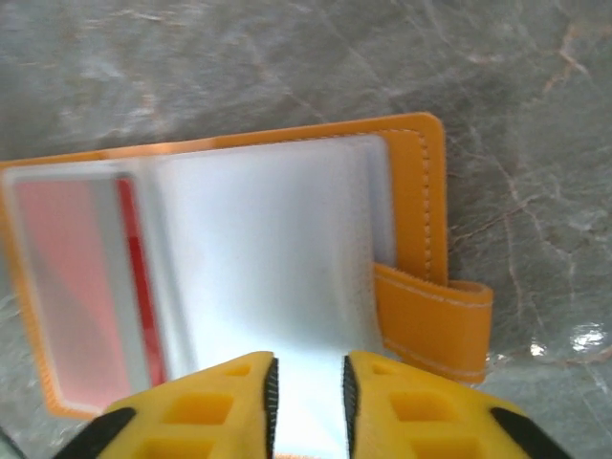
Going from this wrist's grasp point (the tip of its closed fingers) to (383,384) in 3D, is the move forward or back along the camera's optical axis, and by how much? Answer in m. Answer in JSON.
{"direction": "back", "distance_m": 0.022}

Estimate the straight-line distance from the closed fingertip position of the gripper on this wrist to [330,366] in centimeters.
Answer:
1.3

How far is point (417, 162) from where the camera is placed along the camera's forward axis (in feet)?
0.283

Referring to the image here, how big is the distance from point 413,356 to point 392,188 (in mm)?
41

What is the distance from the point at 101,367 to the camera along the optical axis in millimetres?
135

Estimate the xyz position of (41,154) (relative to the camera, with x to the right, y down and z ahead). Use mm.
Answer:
(-96, -26, 132)

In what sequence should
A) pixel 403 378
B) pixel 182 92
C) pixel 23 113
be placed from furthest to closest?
1. pixel 23 113
2. pixel 182 92
3. pixel 403 378

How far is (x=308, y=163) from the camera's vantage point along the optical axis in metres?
0.091

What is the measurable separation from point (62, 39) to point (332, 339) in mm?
125

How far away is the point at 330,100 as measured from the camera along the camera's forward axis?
0.313ft

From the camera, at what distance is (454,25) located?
8.3cm

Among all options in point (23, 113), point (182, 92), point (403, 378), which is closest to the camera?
point (403, 378)

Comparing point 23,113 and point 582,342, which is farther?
point 23,113

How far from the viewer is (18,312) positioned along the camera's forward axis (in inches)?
6.23

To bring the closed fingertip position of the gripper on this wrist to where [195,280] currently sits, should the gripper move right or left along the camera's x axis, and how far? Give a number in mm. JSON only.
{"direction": "left", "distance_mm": 34}

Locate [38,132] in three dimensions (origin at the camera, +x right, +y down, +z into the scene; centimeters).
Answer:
(-9.6, -3.3, 13.0)

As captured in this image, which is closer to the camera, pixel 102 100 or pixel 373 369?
pixel 373 369

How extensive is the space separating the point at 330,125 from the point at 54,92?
0.319 ft

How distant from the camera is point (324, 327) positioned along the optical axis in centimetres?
10.1

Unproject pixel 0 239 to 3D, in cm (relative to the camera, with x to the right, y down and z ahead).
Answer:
(-11.9, 0.5, 14.2)

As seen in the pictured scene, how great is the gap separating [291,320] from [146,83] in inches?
3.24

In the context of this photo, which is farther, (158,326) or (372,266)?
(158,326)

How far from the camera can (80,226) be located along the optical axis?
12.2 centimetres

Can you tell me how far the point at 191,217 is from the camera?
0.105 metres

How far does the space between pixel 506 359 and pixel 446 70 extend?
74mm

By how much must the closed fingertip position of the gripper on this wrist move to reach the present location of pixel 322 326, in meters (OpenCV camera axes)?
(0.003, -0.008, 0.008)

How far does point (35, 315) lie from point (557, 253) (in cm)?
17.4
